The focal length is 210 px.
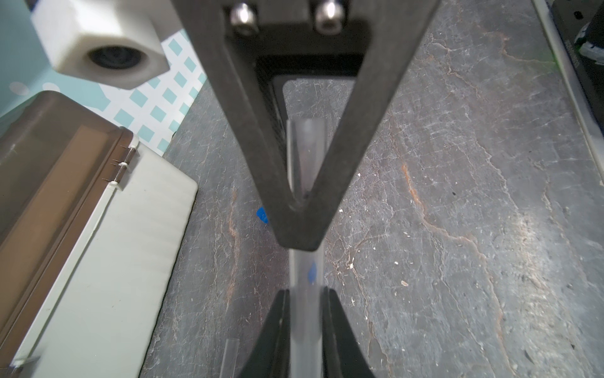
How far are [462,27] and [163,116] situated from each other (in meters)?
0.673

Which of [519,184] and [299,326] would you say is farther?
[519,184]

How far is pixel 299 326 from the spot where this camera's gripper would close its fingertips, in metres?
0.018

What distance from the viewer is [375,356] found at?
7.68 inches

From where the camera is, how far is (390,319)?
0.203 metres

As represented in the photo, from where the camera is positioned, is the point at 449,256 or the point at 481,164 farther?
the point at 481,164

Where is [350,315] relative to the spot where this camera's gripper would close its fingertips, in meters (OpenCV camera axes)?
(0.046, 0.076, 0.122)

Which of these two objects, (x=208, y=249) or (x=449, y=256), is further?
(x=208, y=249)

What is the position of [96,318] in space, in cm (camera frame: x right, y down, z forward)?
(-23.1, 13.9, 23.3)

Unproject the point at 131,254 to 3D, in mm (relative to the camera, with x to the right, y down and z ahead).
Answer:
(-226, 86, 273)

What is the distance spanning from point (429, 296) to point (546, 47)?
1.089ft

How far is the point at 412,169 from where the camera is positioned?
0.263 meters

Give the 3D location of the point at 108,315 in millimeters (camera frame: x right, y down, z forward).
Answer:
(-228, 143, 244)

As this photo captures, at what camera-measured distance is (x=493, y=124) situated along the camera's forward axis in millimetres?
250

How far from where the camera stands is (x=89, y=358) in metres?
0.225

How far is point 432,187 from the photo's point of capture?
244 millimetres

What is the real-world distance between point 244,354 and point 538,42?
0.517m

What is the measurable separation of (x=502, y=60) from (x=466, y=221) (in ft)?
0.747

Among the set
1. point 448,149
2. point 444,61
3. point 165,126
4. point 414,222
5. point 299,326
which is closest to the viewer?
point 299,326

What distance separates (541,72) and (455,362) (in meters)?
0.322

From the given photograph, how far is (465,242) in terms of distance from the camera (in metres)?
0.209

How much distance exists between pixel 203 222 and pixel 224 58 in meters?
0.351

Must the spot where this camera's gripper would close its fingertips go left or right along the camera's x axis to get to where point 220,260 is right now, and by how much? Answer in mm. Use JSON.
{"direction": "left", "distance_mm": 125}

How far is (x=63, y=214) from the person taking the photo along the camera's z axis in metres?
0.235

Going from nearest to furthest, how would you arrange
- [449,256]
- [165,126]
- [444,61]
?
[449,256], [444,61], [165,126]

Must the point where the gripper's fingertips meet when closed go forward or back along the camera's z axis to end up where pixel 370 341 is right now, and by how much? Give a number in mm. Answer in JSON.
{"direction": "forward", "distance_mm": 106}

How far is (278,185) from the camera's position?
6.8 centimetres
